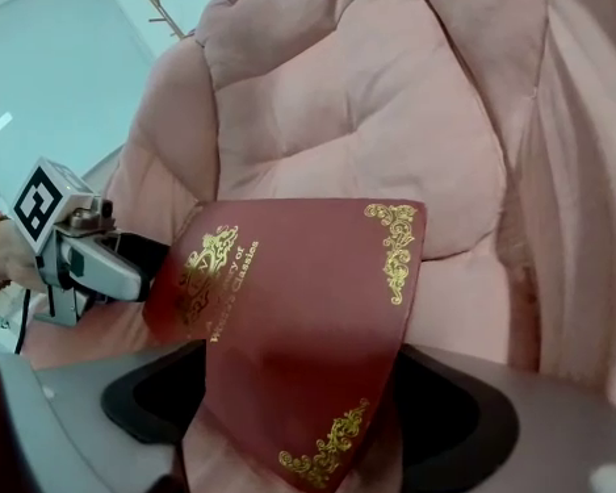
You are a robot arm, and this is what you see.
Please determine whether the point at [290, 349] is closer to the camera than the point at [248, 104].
Yes

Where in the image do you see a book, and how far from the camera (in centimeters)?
[290, 300], 11 centimetres

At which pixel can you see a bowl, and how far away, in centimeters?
This image doesn't seem to have a bowl in it.

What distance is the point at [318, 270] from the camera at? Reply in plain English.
The camera sees the point at [318, 270] at a depth of 11 centimetres.

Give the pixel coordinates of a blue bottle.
No blue bottle in view, so I can't say.

